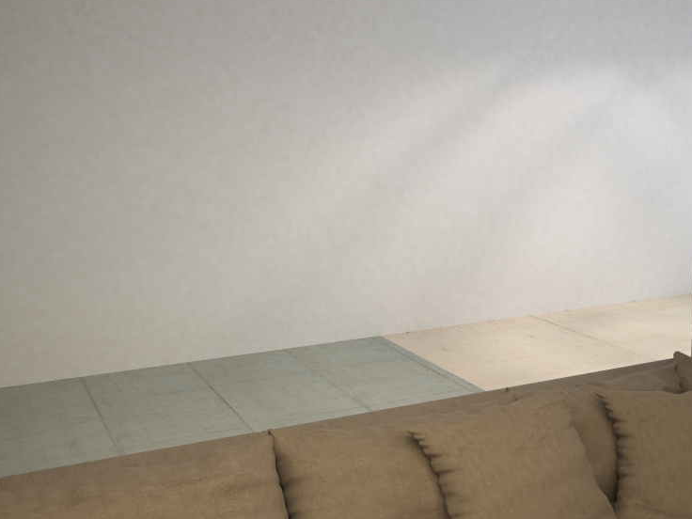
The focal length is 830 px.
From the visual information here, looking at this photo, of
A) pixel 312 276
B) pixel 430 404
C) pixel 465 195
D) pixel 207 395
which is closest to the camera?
pixel 430 404

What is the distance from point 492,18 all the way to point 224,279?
236 centimetres

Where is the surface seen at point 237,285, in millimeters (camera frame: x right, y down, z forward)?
(-625, 148, 4769)

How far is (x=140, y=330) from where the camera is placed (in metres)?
4.56

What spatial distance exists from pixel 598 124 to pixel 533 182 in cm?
66

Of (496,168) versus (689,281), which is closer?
(496,168)

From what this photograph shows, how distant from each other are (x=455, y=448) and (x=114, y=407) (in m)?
2.48

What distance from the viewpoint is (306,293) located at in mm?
4974

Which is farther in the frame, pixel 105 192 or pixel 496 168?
pixel 496 168

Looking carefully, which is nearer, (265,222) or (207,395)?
(207,395)

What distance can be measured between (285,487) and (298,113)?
312 cm

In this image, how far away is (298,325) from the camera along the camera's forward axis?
498cm

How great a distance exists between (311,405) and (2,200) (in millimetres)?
1866

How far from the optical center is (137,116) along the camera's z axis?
436cm

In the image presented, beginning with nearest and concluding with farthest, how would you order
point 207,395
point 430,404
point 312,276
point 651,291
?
point 430,404, point 207,395, point 312,276, point 651,291

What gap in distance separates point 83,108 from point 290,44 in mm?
1216

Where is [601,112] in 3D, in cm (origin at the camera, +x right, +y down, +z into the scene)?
(175, -101, 572)

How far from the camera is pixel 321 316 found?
5041 mm

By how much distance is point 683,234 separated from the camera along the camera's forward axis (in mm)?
6240

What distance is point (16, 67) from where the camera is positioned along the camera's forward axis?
4057 mm

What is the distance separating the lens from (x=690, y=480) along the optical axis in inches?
81.3

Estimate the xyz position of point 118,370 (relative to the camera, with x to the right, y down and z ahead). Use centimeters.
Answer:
(-125, 61, 455)

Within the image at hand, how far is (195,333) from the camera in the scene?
15.4 ft
